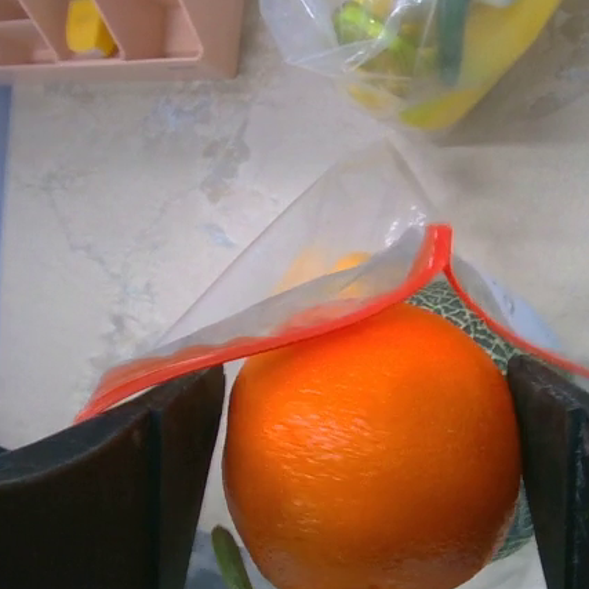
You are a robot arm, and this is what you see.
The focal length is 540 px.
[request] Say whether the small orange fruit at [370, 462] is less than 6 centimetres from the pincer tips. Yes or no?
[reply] yes
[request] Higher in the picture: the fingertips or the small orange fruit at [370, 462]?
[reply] the fingertips
